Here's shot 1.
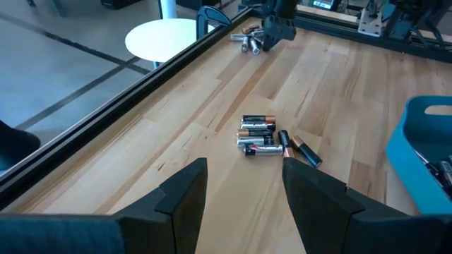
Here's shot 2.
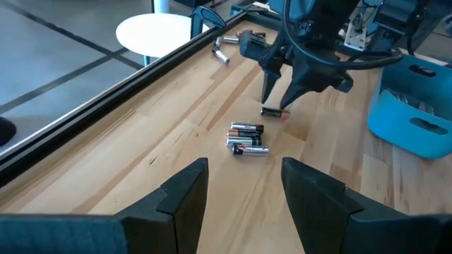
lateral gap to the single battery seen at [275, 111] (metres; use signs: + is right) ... 0.07
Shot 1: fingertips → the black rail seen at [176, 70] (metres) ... 0.36
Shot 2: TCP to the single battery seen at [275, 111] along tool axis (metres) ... 0.27
